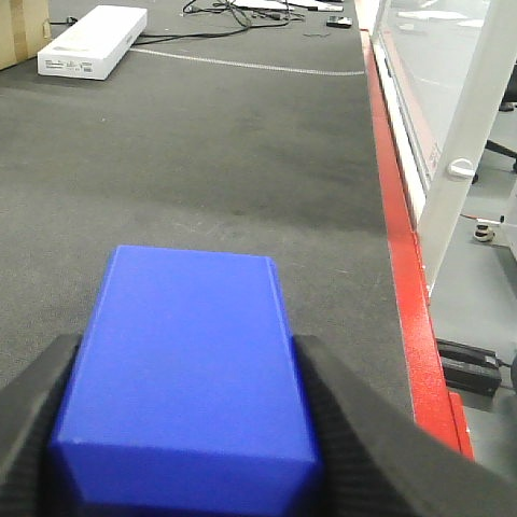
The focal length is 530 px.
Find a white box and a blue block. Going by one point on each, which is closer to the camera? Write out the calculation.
White box: pixel (87, 51), depth ~ 111.2 cm
Blue block: pixel (183, 419), depth ~ 9.5 cm
Compare the depths: 9.5 < 111.2
Answer: blue block
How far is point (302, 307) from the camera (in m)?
0.507
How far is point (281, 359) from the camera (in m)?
0.114
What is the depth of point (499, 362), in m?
1.489
